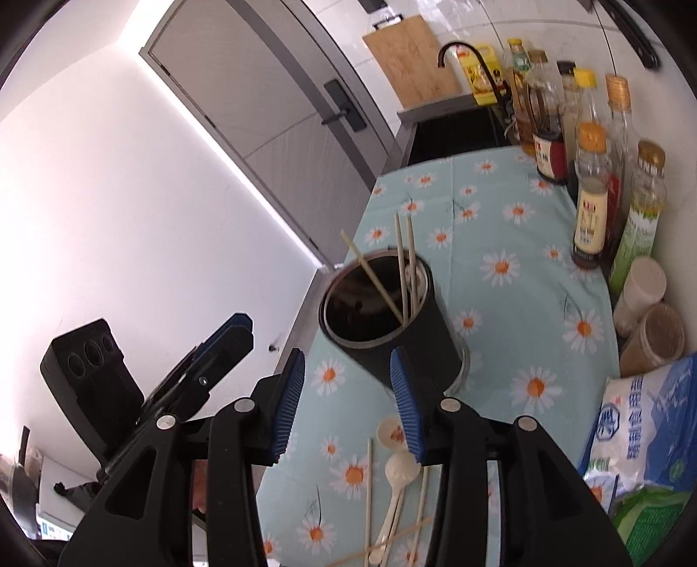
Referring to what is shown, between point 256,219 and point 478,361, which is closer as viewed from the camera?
point 478,361

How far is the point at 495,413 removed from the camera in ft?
0.789

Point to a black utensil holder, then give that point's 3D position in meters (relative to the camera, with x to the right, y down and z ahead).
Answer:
(401, 335), at (0.040, 0.033, 0.189)

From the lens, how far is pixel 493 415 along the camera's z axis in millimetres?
241

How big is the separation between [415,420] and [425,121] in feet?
3.559

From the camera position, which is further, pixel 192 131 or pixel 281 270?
pixel 281 270

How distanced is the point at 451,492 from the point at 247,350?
5.21 inches

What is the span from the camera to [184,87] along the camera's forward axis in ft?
3.194

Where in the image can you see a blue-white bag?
(645, 423)

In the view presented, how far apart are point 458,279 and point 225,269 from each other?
4.468 feet

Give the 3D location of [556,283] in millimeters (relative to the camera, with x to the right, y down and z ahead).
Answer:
(285, -8, 279)

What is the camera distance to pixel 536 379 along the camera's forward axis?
9.19 inches

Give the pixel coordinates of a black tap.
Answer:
(483,65)

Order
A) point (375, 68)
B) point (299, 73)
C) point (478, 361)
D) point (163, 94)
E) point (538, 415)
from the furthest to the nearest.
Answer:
point (163, 94)
point (299, 73)
point (375, 68)
point (478, 361)
point (538, 415)

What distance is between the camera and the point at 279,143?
1254 millimetres

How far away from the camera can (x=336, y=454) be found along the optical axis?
30.7 cm

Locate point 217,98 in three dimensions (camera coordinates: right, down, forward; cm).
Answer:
(-69.2, -102.8, 104.4)

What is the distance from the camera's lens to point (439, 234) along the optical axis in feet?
1.490

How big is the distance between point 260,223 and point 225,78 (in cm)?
95.6

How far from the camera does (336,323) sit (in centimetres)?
24.7
